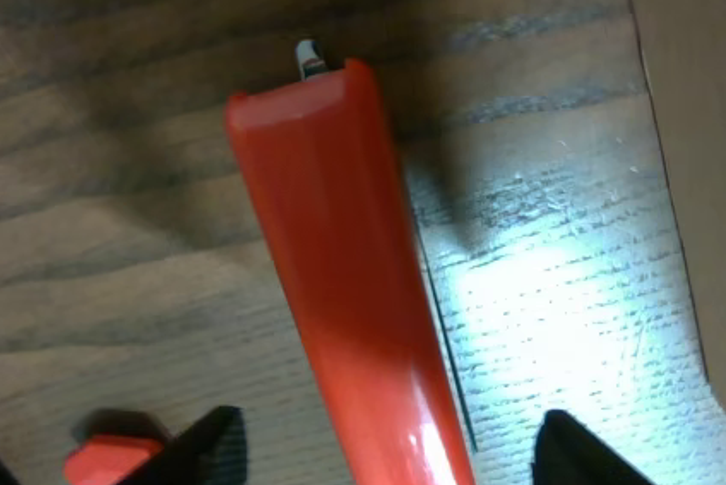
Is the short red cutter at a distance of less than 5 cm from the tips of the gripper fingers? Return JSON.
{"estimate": true}

